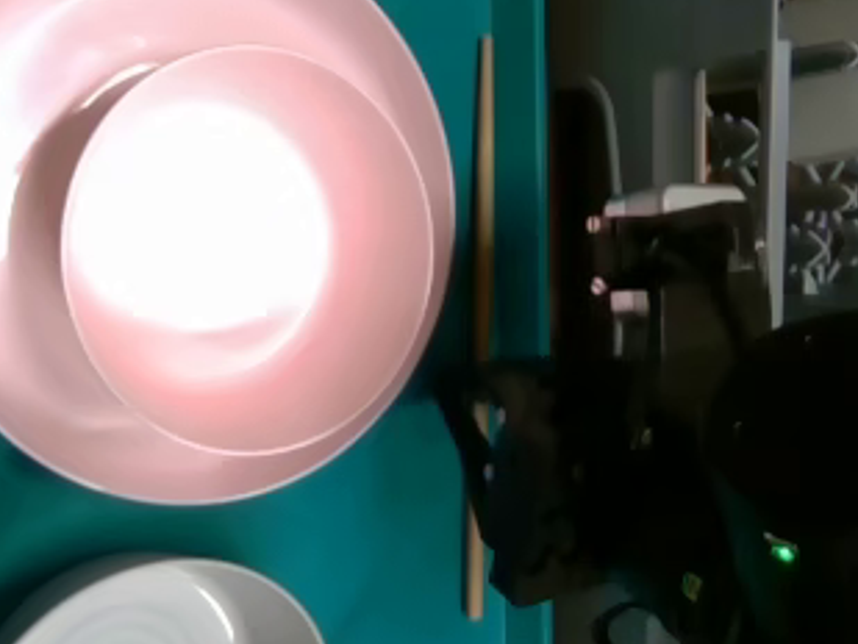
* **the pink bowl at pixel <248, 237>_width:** 11.7cm
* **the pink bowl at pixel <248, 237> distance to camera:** 31.0cm
